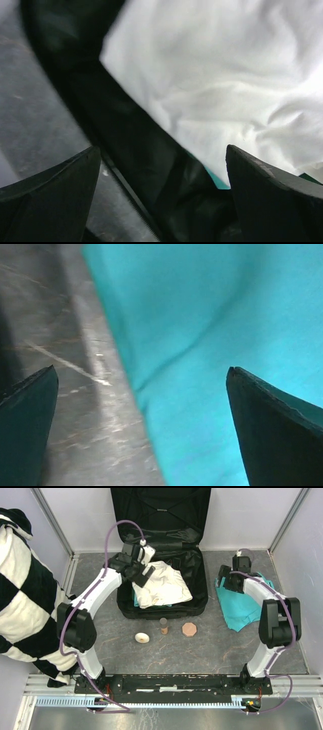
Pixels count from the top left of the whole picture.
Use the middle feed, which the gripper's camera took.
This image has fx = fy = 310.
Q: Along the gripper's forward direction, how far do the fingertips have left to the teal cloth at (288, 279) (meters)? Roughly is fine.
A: 0.07 m
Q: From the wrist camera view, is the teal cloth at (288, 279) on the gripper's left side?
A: no
